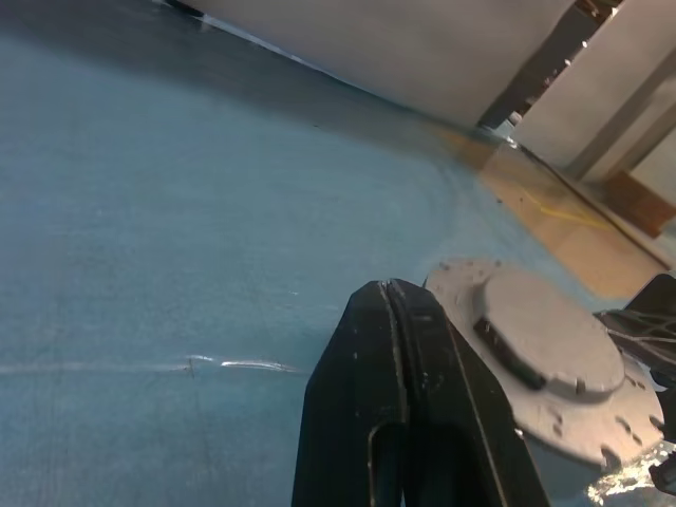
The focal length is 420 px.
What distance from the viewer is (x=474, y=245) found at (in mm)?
361

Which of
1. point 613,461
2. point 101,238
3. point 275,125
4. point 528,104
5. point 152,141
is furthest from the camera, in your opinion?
point 528,104

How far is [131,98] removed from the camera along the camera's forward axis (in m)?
0.28

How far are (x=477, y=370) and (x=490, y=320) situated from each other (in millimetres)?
58

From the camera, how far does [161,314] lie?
16.0 centimetres

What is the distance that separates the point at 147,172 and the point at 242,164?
7.0cm

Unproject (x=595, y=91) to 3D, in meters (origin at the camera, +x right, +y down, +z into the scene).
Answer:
(0.534, -0.350, 0.858)

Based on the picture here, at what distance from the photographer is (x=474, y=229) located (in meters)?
0.39

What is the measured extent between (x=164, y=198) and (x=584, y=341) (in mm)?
199

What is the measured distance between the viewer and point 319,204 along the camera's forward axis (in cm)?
28.8

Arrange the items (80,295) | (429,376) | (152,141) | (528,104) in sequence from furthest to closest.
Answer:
(528,104) → (152,141) → (80,295) → (429,376)

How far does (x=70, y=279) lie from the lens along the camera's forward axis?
0.502 feet

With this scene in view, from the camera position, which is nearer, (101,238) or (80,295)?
(80,295)

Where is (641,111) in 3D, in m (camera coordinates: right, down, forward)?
(0.643, -0.313, 0.873)

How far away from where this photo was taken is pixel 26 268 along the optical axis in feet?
0.49

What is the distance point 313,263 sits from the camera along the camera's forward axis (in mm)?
231

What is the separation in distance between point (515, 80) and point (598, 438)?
2.716 ft

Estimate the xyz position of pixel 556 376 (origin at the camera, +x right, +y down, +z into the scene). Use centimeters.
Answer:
(5.8, 3.2, 11.1)

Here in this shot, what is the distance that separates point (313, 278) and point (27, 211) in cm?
13.0

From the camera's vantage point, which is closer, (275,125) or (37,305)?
(37,305)

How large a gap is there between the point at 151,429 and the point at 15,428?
3.5 centimetres

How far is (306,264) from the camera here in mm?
228

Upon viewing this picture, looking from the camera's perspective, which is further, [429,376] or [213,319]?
[213,319]
